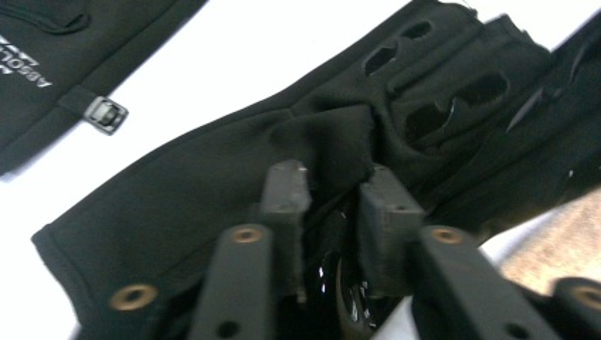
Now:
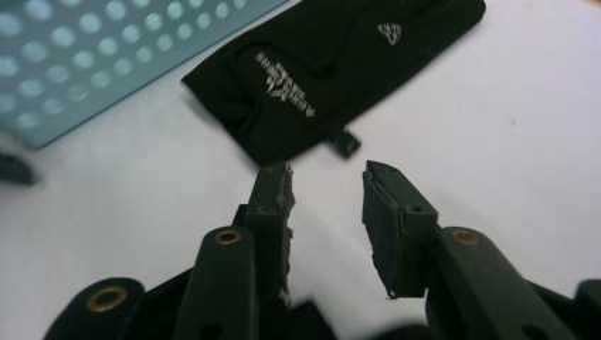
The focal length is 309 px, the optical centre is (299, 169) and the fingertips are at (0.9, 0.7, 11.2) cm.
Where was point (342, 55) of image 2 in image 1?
out of view
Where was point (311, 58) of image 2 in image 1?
[44, 12]
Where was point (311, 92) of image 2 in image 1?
[46, 58]
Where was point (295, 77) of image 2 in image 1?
[19, 42]
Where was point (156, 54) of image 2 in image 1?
out of view
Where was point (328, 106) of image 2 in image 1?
[73, 72]
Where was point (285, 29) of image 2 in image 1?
out of view
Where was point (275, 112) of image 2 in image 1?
[3, 93]
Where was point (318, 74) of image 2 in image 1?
[55, 31]
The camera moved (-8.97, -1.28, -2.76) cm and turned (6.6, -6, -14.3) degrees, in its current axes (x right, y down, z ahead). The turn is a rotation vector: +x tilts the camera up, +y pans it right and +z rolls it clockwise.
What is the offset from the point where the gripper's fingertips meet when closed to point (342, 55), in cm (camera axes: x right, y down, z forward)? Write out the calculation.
Match in image 1: out of view, so can't triangulate
Estimated depth ~ 19.2 cm
Right of the camera = (x - centre x) * depth / focal length = (342 - 299) * 19.2 / 309 = 2.7 cm
Down from the camera = (y - centre y) * depth / focal length = (55 - 169) * 19.2 / 309 = -7.1 cm
Offset = (right, down, depth) - fingertips = (2.7, -7.1, 19.2) - (0.9, 0.7, 11.2) = (1.8, -7.8, 8.0) cm
Between the fingers? no
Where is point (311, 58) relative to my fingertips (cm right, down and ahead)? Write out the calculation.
Match in image 1: (44, 12)
Lens distortion: small
Corrected for the turn = (44, 12) rotated by (-6.6, 6, 14.3) degrees = (142, 17)
Shift in x = 142 - 311 = -169 px
Pixels from centre = 142 - 299 = -157 px
Depth = (focal length * move right - pixels from centre * move ahead) / shift = (309 * (-8.97) - (-157) * (-2.76)) / (-169) = (-2771.73 - 433.32) / (-169) = -3205.05 / (-169) = 19.0 cm
Right of the camera = (x - centre x) * depth / focal length = (311 - 299) * 19.0 / 309 = 0.7 cm
Down from the camera = (y - centre y) * depth / focal length = (58 - 169) * 19.0 / 309 = -6.8 cm
Offset = (right, down, depth) - fingertips = (0.7, -6.8, 19.0) - (0.9, 0.7, 11.2) = (-0.2, -7.5, 7.8) cm
Between the fingers? no
